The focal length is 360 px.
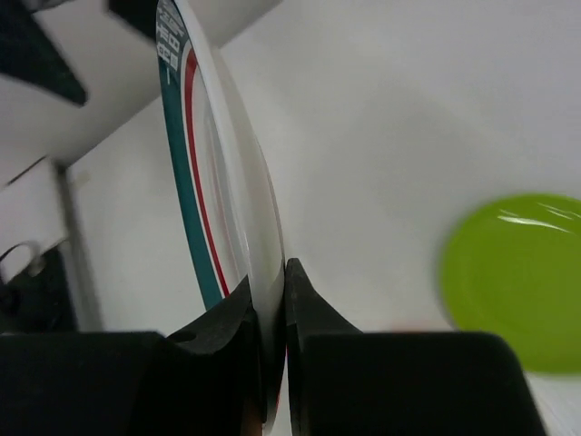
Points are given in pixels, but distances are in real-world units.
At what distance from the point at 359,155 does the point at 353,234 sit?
93 millimetres

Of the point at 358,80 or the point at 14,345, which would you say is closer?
the point at 14,345

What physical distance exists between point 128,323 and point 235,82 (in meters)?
0.360

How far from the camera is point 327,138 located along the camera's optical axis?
1.398 feet

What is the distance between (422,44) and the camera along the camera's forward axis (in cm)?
42.6

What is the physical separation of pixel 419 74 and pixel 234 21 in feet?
1.128

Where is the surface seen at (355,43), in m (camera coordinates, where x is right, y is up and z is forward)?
(0.082, 0.232, 0.466)

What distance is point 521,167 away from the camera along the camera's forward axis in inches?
13.16

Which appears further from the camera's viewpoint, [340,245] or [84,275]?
[84,275]

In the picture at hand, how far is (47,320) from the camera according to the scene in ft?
1.506

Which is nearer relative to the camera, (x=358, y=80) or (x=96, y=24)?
(x=358, y=80)

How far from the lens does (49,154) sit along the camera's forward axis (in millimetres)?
624

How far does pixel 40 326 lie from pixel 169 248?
0.632 ft

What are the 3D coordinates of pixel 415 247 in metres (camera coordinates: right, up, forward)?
(0.118, -0.026, 0.344)

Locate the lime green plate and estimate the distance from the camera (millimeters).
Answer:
(517,282), 298 millimeters

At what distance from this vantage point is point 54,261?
1.698 ft

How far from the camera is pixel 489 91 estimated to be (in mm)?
373

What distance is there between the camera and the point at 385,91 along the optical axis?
16.57 inches
